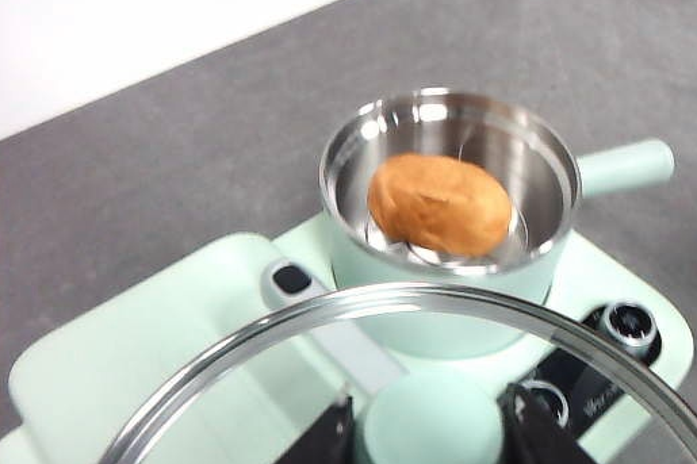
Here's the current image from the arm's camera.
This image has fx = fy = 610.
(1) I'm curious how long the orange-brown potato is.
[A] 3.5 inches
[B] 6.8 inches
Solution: A
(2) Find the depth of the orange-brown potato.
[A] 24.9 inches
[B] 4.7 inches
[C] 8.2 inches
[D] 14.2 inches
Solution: D
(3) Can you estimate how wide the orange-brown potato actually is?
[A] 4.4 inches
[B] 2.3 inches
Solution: B
